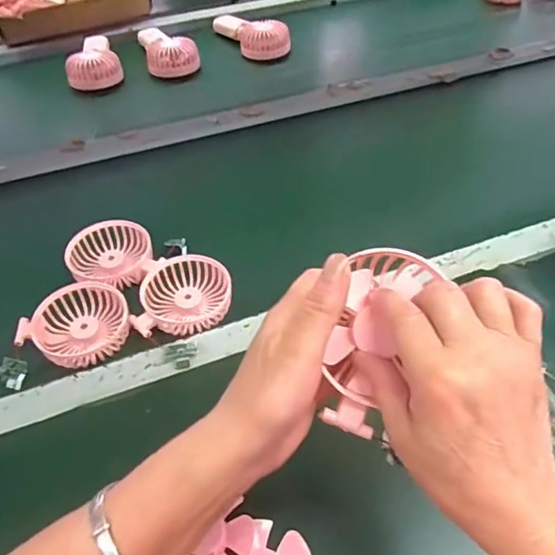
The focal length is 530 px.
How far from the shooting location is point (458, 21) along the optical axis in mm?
1101

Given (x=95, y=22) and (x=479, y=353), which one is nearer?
(x=479, y=353)

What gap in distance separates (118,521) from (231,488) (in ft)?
0.191

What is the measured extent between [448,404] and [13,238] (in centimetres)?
76.7

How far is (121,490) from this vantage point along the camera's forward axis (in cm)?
27.4

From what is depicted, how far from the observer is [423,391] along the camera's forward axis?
24.5 centimetres

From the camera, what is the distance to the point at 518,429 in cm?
24.2

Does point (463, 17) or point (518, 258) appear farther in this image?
point (463, 17)

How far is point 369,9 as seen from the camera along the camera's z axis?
112.4 centimetres

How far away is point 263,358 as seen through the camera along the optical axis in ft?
0.910

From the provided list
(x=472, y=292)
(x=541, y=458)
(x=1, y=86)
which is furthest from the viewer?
(x=1, y=86)

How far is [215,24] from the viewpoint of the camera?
100.3cm

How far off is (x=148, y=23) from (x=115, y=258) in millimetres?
634

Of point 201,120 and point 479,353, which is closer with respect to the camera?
point 479,353

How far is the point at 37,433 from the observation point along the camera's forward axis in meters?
0.459

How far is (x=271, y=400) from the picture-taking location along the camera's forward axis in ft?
0.876

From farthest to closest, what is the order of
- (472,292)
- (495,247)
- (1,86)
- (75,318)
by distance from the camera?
(1,86) → (495,247) → (75,318) → (472,292)

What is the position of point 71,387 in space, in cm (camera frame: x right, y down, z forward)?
(-19.0, 10.1, 48.7)

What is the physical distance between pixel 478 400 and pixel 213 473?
5.32 inches

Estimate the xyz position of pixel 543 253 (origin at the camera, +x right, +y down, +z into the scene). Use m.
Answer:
(0.292, -0.027, 0.582)

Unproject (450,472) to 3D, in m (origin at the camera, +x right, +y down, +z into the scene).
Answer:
(0.078, 0.088, 0.237)

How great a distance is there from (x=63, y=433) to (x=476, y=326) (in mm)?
366

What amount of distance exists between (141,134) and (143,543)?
0.632m
